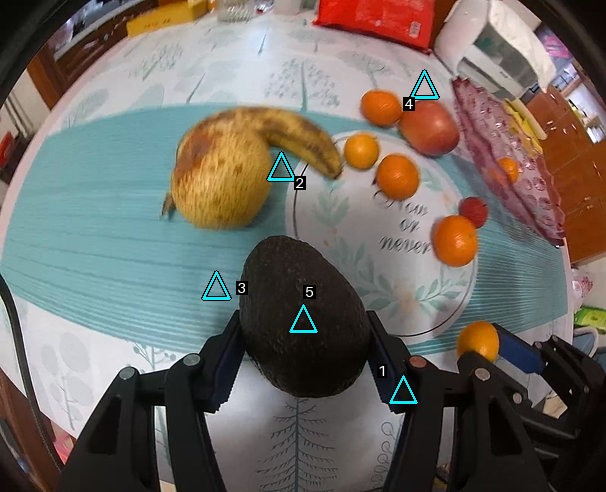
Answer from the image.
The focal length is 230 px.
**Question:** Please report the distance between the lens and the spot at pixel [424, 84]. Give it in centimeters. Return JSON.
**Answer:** {"answer_cm": 28.0}

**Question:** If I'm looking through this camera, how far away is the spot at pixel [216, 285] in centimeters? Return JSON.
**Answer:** {"answer_cm": 14.9}

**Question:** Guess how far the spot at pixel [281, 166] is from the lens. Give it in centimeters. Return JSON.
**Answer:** {"answer_cm": 18.1}

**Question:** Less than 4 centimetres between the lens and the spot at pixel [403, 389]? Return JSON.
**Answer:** {"answer": false}

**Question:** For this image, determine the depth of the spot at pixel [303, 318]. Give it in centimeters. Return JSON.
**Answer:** {"answer_cm": 8.1}

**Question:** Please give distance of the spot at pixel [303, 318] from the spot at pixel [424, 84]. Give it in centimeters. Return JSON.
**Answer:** {"answer_cm": 43.3}

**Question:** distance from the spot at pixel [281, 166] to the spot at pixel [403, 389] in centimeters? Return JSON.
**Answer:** {"answer_cm": 17.5}

